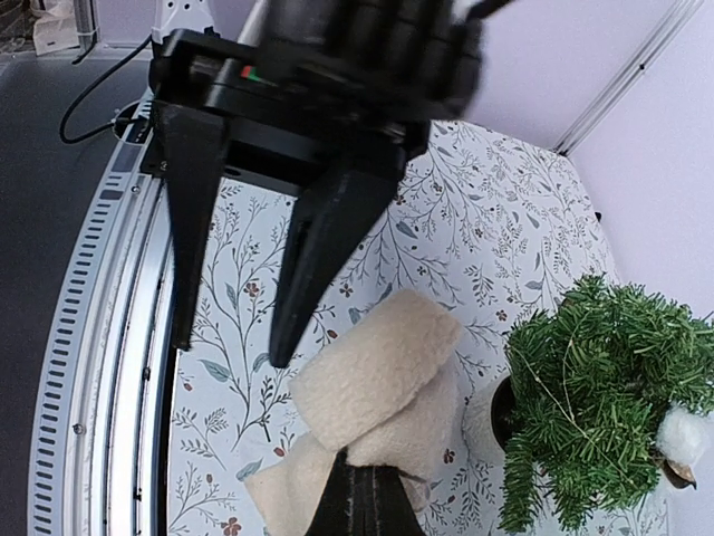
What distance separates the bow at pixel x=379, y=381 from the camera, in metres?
0.083 metres
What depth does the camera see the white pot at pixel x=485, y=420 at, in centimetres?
33.0 centimetres
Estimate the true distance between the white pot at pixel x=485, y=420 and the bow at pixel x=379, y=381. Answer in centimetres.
29.9 centimetres
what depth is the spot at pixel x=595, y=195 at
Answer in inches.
27.8 inches
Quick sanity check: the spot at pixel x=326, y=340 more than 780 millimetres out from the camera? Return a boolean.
false
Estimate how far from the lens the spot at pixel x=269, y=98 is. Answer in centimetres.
10.4 centimetres
